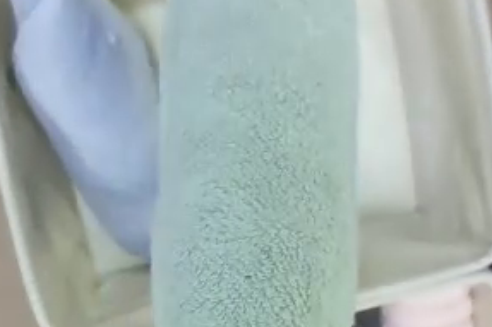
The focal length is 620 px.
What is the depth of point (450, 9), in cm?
34.1
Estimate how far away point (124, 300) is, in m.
0.401
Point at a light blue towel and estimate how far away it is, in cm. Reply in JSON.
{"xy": [254, 231], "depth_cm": 12.3}
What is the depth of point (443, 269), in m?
0.339
